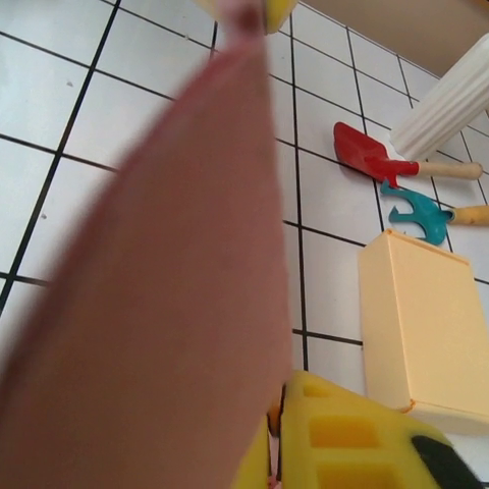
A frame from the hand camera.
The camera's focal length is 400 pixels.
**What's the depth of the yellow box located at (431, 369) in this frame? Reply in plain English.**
The distance from the camera to the yellow box located at (431, 369) is 0.294 m.

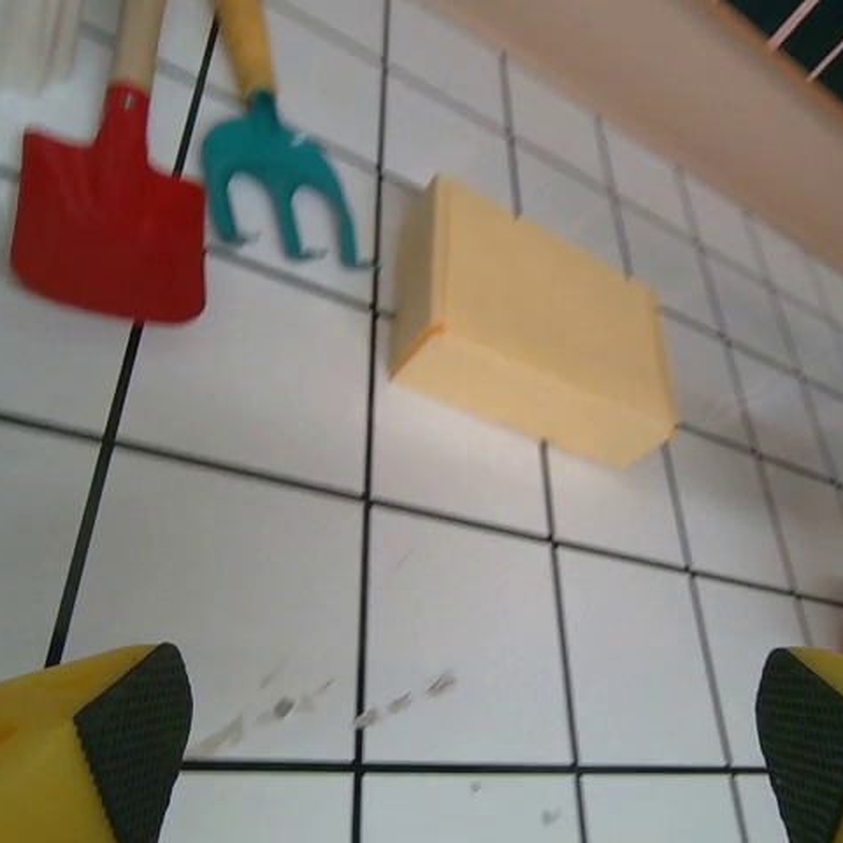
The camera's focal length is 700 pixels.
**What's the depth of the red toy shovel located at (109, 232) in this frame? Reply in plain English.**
The distance from the camera to the red toy shovel located at (109, 232) is 0.263 m.

